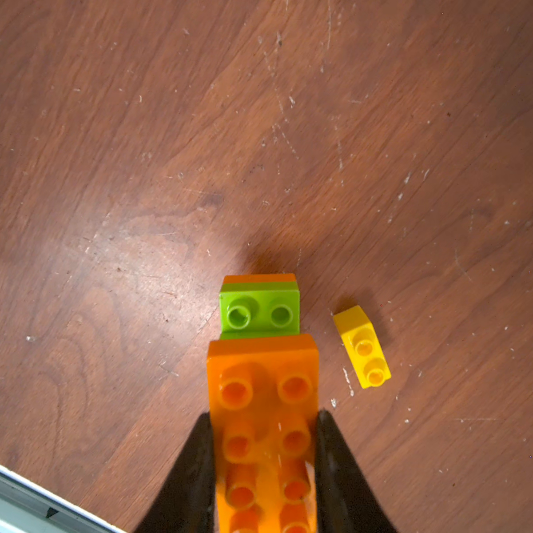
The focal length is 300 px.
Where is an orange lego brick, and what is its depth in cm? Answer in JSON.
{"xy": [263, 372], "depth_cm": 8.3}
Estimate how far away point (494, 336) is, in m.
0.167
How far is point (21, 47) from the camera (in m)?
0.129
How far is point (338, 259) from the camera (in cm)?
15.4
